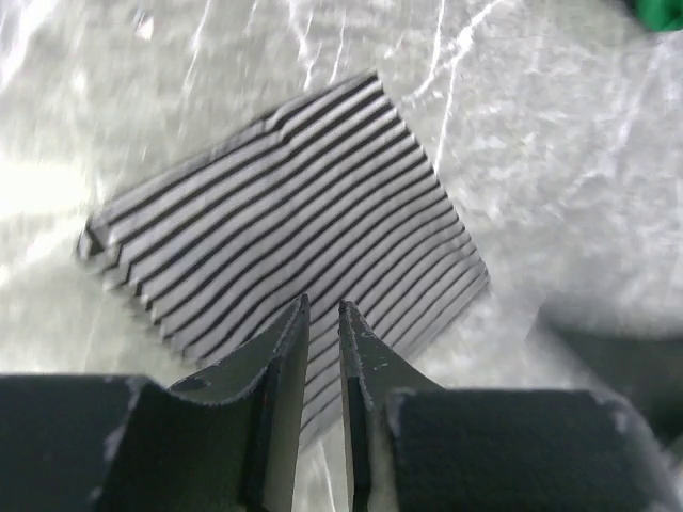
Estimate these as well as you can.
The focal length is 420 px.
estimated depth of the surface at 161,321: 24.0 cm.
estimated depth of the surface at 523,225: 36.8 cm.
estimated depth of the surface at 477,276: 34.7 cm.
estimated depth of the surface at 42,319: 21.4 cm.
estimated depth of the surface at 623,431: 3.2 cm.
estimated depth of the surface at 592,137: 40.4 cm.
